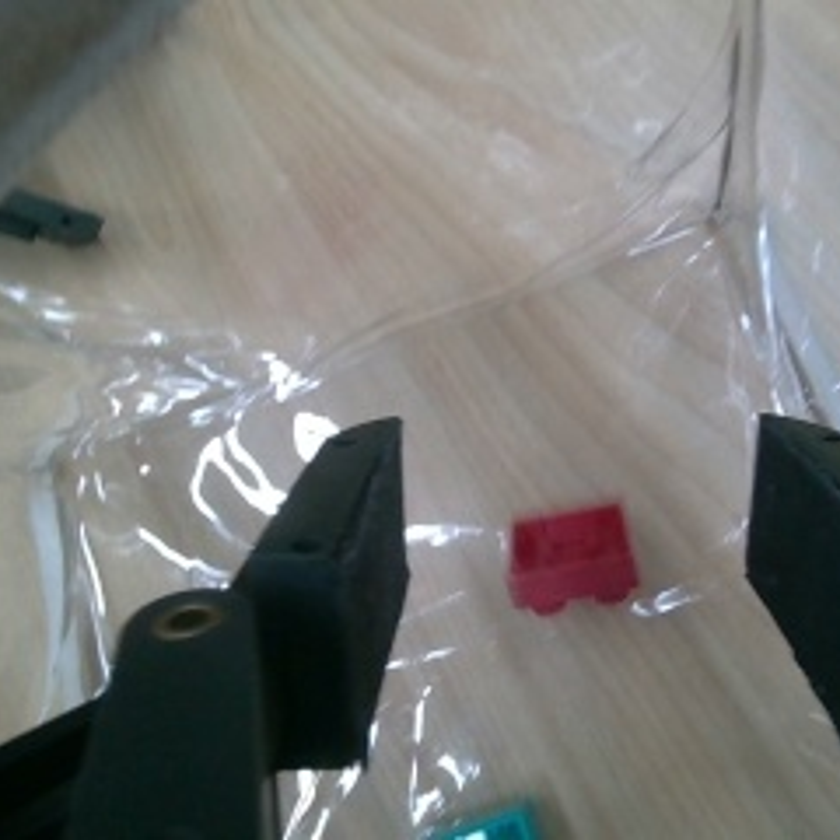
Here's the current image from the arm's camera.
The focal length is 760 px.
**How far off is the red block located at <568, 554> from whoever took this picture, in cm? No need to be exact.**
20 cm.

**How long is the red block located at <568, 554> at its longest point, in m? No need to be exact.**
It comes to about 0.03 m.

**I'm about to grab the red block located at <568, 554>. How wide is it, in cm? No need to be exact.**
Probably around 2 cm.

